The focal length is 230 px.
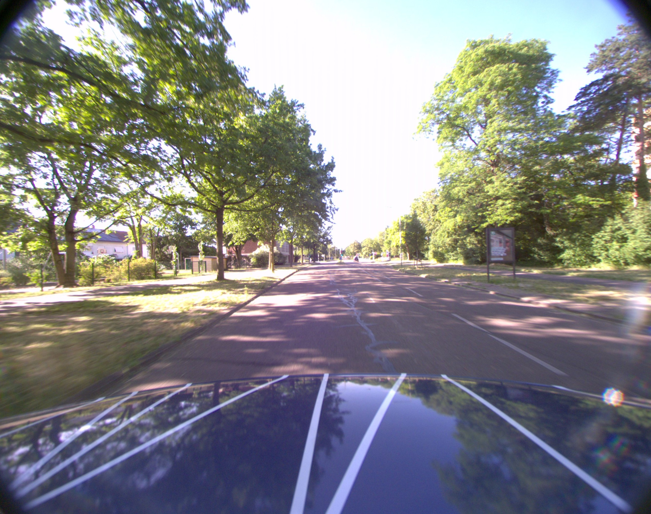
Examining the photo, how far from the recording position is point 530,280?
13128 millimetres

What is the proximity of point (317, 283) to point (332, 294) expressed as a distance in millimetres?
5057

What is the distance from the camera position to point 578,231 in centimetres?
1842

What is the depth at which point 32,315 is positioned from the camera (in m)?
7.27

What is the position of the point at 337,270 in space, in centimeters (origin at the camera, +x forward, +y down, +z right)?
(2740, 129, 126)

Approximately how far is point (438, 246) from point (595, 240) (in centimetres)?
2031

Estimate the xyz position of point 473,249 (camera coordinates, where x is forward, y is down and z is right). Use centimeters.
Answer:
(2720, -124, 1741)

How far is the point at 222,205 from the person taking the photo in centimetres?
1609

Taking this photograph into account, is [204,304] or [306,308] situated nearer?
[306,308]

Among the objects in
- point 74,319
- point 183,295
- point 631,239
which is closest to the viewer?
point 74,319

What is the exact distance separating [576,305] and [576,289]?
10.4ft

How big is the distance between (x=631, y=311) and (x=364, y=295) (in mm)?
7773

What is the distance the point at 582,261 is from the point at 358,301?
21493mm

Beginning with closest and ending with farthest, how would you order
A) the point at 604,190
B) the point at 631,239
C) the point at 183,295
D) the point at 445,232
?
1. the point at 183,295
2. the point at 631,239
3. the point at 604,190
4. the point at 445,232

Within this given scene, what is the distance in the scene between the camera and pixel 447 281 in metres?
14.6

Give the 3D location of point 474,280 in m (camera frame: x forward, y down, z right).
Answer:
(14.18, 1.28, 9.17)

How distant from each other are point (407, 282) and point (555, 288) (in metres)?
6.67

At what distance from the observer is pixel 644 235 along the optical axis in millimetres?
15317

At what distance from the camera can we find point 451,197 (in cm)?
2357

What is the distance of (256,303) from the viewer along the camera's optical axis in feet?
29.3

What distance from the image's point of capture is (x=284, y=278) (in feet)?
62.1
